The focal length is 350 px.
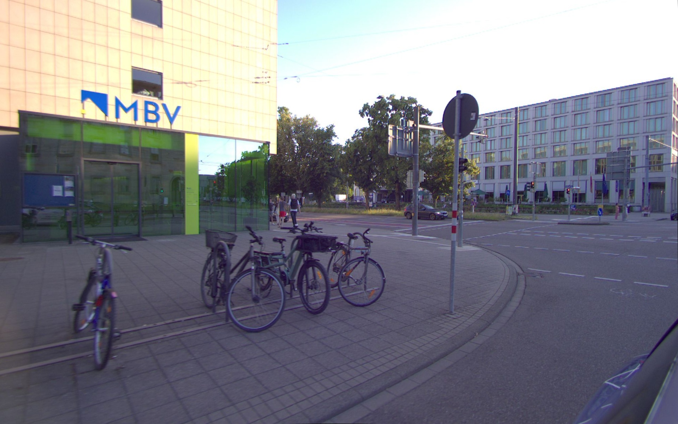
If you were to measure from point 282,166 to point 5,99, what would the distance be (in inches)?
2229

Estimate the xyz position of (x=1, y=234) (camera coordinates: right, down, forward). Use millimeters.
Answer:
(-12249, 929, 12896)

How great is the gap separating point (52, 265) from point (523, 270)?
1003 cm

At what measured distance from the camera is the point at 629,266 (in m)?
8.51

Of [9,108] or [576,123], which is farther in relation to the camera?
[576,123]

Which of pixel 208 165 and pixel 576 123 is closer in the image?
pixel 208 165

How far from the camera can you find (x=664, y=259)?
31.3 ft

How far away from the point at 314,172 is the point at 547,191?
161 ft

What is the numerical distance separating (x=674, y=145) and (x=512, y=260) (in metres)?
75.4

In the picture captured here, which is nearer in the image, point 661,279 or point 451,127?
point 451,127

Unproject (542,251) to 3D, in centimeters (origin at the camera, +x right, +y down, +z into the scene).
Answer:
(671, 135, 1129)

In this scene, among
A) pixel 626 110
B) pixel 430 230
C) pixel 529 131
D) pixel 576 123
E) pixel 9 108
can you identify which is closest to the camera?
pixel 9 108

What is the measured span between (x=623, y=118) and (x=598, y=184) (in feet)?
41.4

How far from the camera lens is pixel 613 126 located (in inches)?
2670

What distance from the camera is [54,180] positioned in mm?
10717

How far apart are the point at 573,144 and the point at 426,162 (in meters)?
40.8

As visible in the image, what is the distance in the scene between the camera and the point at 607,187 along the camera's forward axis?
2490 inches

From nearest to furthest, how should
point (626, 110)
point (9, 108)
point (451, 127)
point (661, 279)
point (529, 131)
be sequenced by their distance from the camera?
point (451, 127)
point (661, 279)
point (9, 108)
point (626, 110)
point (529, 131)

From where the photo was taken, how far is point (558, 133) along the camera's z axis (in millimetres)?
74811

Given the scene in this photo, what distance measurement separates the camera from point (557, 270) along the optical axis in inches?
314

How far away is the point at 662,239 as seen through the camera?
1421 cm

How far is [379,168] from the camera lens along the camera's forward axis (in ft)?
170

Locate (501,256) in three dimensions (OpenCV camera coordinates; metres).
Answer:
(4.86, 1.36, 10.18)
